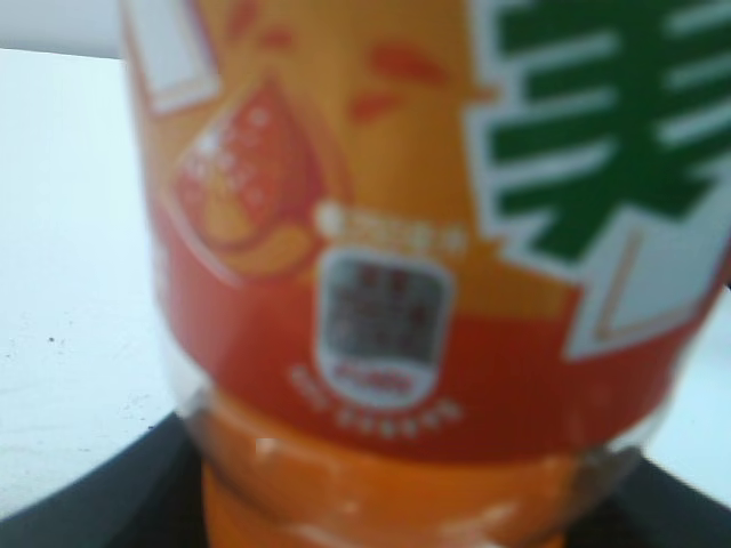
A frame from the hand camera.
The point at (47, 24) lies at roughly 40.5 cm from the camera.
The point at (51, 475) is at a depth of 15.0 cm.
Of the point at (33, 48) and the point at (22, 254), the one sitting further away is the point at (33, 48).
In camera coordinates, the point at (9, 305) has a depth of 19.6 cm.
